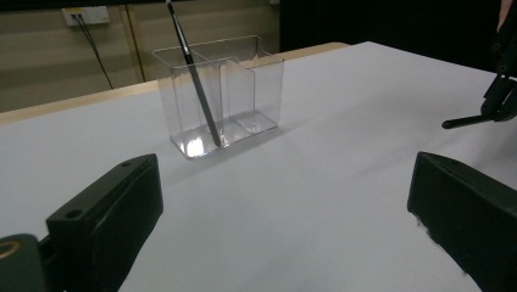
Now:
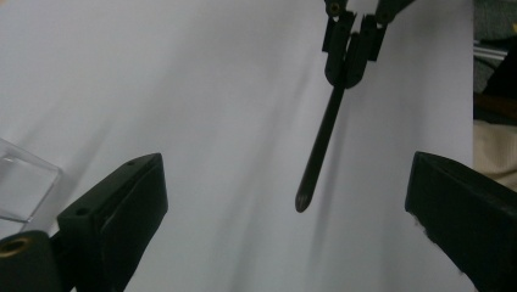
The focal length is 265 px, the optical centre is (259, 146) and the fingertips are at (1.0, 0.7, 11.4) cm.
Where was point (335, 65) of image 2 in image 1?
[491, 103]
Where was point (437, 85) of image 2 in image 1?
out of view
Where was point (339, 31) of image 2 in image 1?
[502, 81]
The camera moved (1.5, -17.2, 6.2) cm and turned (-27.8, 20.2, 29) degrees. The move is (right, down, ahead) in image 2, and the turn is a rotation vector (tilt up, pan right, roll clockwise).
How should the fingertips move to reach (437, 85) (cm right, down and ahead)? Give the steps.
In image 1: out of view, so can't triangulate
Estimated depth ≈ 23.4 cm
Right of the camera ≈ 15.9 cm
Down from the camera ≈ -5.4 cm
Offset = (right, down, depth) − fingertips = (15.9, -5.4, 23.4) − (1.0, 0.7, 11.4) = (14.9, -6.1, 12.0) cm
Between the fingers? no
